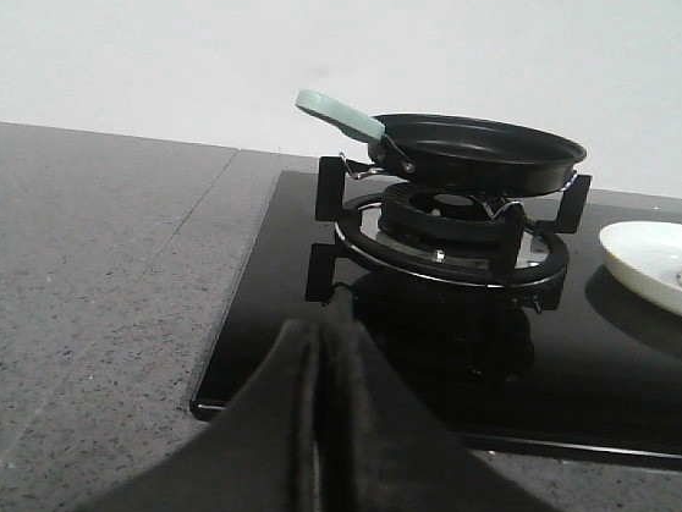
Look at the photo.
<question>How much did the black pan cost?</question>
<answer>Can't tell from the photo.</answer>
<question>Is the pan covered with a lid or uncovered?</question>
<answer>The pan is uncovered, with no lid on it.</answer>
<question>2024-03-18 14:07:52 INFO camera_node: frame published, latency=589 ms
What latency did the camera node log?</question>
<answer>The camera node logged a latency of 589 ms.</answer>
<question>Give me the direct distance from the surface at 289,54 to the surface at 273,136. Round it.</question>
<answer>approximately 0.10 metres</answer>
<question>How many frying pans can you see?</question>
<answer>There is one frying pan.</answer>
